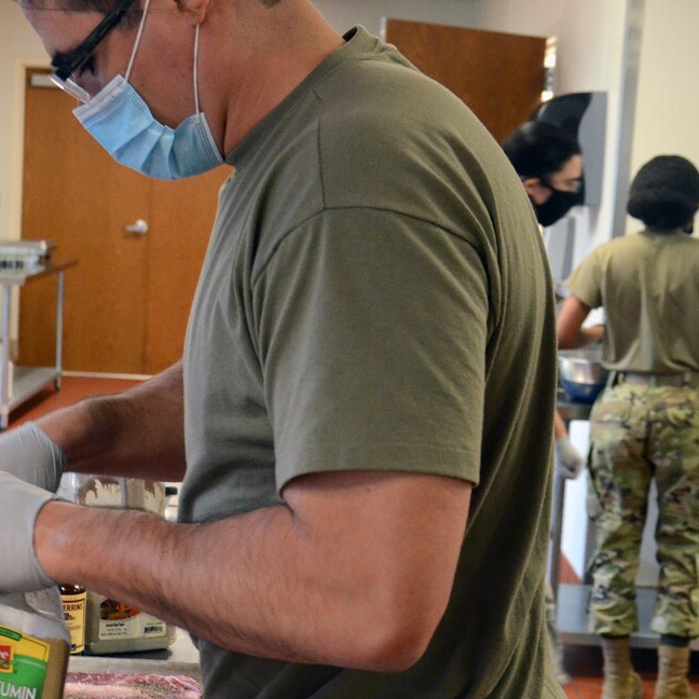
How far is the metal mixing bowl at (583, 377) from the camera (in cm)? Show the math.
Edge pixels: (583, 349), (583, 405)
Actual size: about 17.2 cm
Size in the image = 405 - 349 = 56 px
Focal length: about 1240 px
Depth = focal length * actual size / size in the image = 1240 * 17.2 / 56 = 380.9 cm
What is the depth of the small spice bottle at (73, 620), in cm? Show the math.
Edge pixels: (73, 585), (73, 654)
Actual size: about 9.1 cm
Size in the image = 654 - 585 = 69 px
Depth = focal length * actual size / size in the image = 1240 * 9.1 / 69 = 163.5 cm
